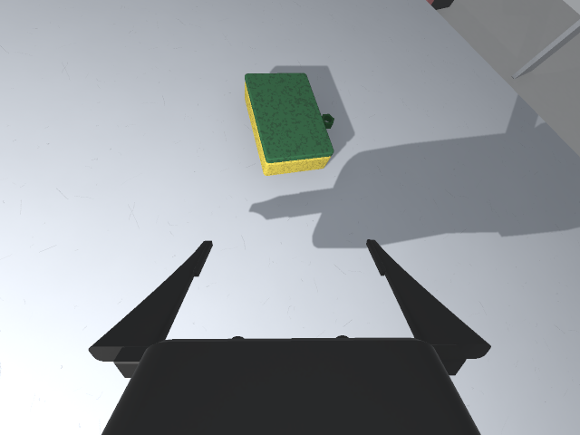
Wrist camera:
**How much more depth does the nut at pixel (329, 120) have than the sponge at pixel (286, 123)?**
The nut at pixel (329, 120) sits deeper in the scene than the sponge at pixel (286, 123), by 0.043 meters.

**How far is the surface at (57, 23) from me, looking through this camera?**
From the viewpoint of this photo, the surface at (57, 23) is 0.215 meters away.

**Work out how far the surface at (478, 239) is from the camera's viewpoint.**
The depth of the surface at (478, 239) is 0.226 meters.

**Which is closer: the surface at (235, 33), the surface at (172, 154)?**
When the surface at (235, 33) and the surface at (172, 154) are compared by distance to the camera, the closer is the surface at (172, 154).

